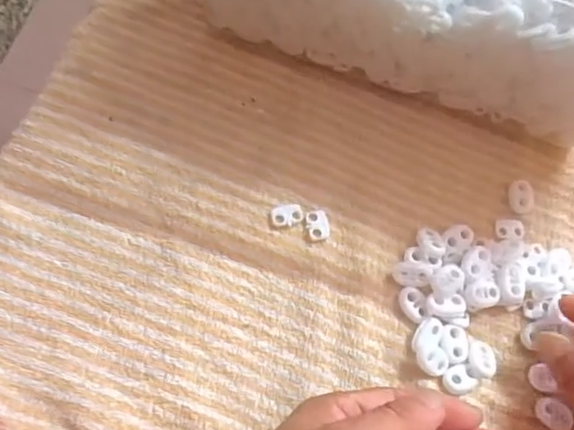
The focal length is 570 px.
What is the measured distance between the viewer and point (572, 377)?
289mm

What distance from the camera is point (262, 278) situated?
0.32 meters

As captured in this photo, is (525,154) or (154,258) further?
(525,154)

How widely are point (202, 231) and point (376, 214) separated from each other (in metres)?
0.11

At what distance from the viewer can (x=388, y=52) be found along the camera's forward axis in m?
0.33

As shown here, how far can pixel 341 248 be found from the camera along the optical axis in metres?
0.34

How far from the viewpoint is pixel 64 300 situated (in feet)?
1.00

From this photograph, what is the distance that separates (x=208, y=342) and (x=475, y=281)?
0.507 ft

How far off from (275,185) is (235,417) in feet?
0.44

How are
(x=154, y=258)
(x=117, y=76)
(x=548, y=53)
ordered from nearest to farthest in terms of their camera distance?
(x=548, y=53)
(x=154, y=258)
(x=117, y=76)

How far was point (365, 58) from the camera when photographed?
337mm

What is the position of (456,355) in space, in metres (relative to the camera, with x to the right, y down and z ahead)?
(0.095, 0.079, 0.320)

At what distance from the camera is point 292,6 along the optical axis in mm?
313

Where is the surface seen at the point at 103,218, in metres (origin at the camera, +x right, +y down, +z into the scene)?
(-0.104, 0.002, 0.322)

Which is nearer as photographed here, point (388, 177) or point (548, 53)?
point (548, 53)

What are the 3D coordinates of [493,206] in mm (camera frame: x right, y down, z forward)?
(130, -5, 359)

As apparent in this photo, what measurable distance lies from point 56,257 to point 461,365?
23.1 centimetres

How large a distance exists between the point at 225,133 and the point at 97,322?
0.13m

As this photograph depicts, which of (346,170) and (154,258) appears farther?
(346,170)

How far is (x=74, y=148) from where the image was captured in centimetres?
33.2

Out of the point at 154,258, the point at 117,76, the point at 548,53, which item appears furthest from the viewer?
the point at 117,76

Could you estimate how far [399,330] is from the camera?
32.6cm

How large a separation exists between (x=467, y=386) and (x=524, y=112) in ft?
0.55
